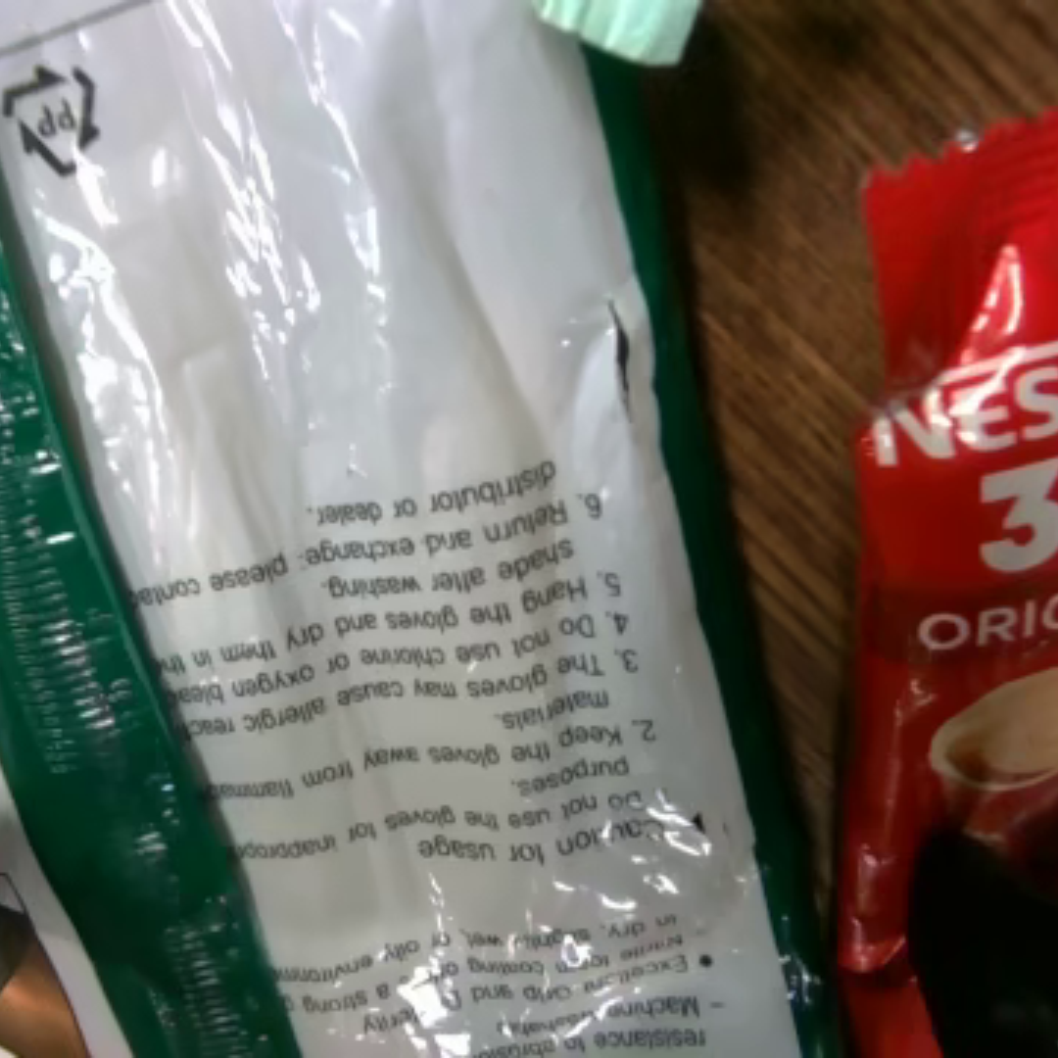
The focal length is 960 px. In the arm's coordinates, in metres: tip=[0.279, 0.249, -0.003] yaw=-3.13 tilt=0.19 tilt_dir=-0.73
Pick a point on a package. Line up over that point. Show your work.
Package: at (377, 530)
Where the gripper would land: (450, 875)
Gap right in the picture ≈ -0.006 m
Gap up in the picture ≈ 0.038 m
Picture right, in the arm's axes = (cos(yaw), sin(yaw)) = (cos(-3.13), sin(-3.13)) = (-1.000, -0.012)
Picture up, in the arm's axes = (-sin(yaw), cos(yaw)) = (0.012, -1.000)
Move = gap right · picture right + gap up · picture up = -0.006 · (-1.000, -0.012) + 0.038 · (0.012, -1.000) = (0.006, -0.038) m
Goal = tip + move = (0.279, 0.249) + (0.006, -0.038) = (0.285, 0.211) m
Length of the move = √(0.006² + (-0.038)²) = 0.038 m
Lined up already (within 0.02 m)? 0.038 ≥ 0.02, so no
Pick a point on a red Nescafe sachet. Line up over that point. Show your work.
Red Nescafe sachet: at (1050, 559)
Where the gripper would land: (450, 875)
Gap right in the picture ≈ 0.048 m
Gap up in the picture ≈ 0.036 m
Picture right, in the arm's axes = (cos(yaw), sin(yaw)) = (cos(-3.13), sin(-3.13)) = (-1.000, -0.012)
Picture up, in the arm's axes = (-sin(yaw), cos(yaw)) = (0.012, -1.000)
Move = gap right · picture right + gap up · picture up = 0.048 · (-1.000, -0.012) + 0.036 · (0.012, -1.000) = (-0.048, -0.037) m
Goal = tip + move = (0.279, 0.249) + (-0.048, -0.037) = (0.231, 0.212) m
Length of the move = √((-0.048)² + (-0.037)²) = 0.061 m
Lined up already (within 0.02 m)? 0.061 ≥ 0.02, so no
